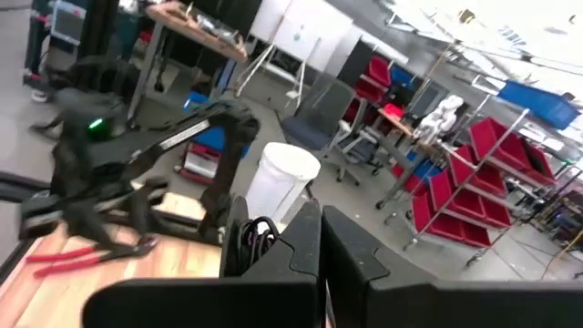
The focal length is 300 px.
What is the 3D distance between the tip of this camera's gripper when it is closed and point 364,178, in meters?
4.388

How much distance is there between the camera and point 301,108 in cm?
333.9

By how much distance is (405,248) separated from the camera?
3.132 m

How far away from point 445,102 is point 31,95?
148.51 inches

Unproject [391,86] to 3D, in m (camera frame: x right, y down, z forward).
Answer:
(1.569, -1.268, 4.702)

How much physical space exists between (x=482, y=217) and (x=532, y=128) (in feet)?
3.294

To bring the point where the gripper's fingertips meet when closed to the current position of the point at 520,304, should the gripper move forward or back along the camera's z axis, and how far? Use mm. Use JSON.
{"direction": "back", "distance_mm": 73}

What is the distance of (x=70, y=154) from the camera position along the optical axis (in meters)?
0.405

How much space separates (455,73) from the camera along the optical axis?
4.943 meters

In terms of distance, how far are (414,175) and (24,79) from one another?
3753 millimetres

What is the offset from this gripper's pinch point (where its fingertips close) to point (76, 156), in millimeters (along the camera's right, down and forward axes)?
(-307, -31, 292)

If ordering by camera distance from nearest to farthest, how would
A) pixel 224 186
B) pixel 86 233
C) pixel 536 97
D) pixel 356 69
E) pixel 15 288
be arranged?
1. pixel 86 233
2. pixel 15 288
3. pixel 224 186
4. pixel 536 97
5. pixel 356 69

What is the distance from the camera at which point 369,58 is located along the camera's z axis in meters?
4.559

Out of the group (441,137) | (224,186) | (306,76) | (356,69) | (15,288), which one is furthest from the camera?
(306,76)

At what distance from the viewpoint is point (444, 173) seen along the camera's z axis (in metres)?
3.149

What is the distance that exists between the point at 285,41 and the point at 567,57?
150.14 inches

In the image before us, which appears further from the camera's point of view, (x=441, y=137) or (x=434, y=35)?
(x=434, y=35)

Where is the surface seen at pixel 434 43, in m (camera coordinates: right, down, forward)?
(2.396, -2.076, 4.976)

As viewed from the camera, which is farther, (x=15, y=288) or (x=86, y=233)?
(x=15, y=288)

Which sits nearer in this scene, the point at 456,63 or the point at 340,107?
the point at 340,107

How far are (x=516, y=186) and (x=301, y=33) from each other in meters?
3.627

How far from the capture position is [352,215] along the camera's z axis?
126.93 inches

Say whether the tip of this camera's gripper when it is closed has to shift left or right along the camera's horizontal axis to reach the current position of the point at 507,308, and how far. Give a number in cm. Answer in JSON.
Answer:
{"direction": "right", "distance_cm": 1.6}

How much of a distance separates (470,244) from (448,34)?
10.809 ft

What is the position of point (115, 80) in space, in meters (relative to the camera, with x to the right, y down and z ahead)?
(-1.423, -0.679, 2.343)

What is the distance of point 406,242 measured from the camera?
3.301 meters

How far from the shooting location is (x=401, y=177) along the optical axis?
11.960 ft
